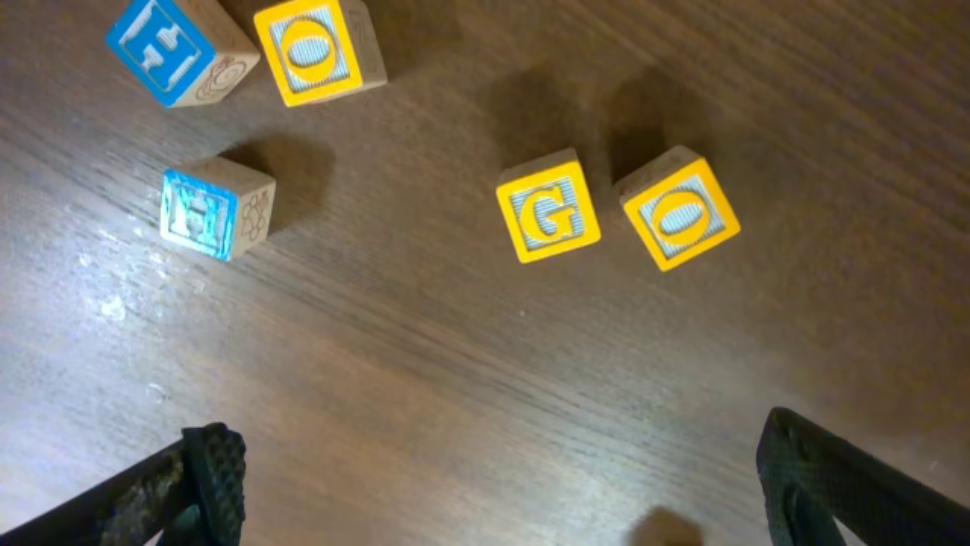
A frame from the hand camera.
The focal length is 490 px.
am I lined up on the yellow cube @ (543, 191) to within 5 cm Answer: yes
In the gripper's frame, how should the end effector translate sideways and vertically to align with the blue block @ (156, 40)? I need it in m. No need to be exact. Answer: left by 0.11, up by 0.07
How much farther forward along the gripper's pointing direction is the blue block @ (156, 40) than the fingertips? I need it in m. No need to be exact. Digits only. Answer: 0.11
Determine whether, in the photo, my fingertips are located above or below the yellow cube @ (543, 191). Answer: below
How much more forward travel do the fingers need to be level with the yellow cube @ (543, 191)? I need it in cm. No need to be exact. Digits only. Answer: 10
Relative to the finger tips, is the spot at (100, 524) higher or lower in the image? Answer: lower
